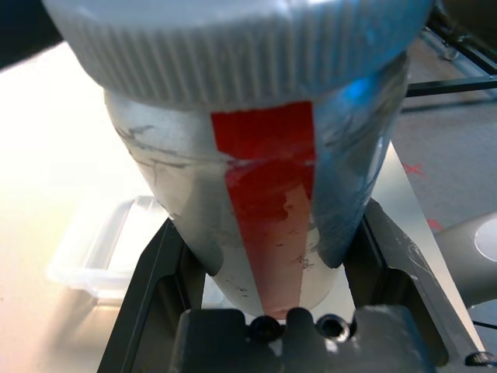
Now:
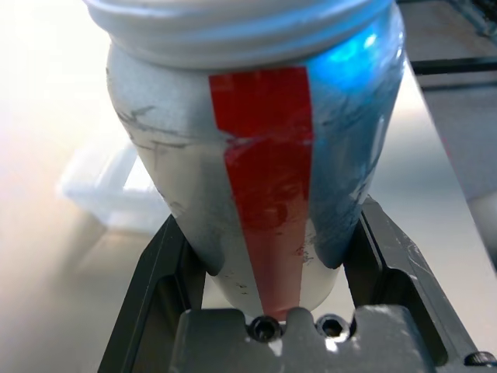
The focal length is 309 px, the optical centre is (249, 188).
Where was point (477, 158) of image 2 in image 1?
[452, 175]
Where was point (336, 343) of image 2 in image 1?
on the gripper
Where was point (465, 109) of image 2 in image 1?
[436, 129]
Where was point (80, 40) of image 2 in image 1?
[63, 100]
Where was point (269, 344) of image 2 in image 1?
on the gripper
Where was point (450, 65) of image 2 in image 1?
[418, 89]
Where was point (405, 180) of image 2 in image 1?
hidden
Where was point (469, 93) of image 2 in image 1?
[438, 114]
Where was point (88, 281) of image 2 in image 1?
[81, 360]
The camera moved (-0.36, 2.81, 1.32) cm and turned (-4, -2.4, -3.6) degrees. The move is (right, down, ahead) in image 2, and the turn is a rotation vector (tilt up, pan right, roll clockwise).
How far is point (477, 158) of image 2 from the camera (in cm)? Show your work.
Match in image 1: (452, 175)
Lens distortion: small
Without the rotation = (452, 175) rotated by (4, 2.4, 3.6) degrees = (473, 166)
Parallax in y = 166 − 158 = 8 px, too small to triangulate
Estimated depth ≈ 96.4 cm
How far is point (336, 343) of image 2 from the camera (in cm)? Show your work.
Match in image 1: it moves with the camera, so can't triangulate
Estimated depth ≈ 5.6 cm
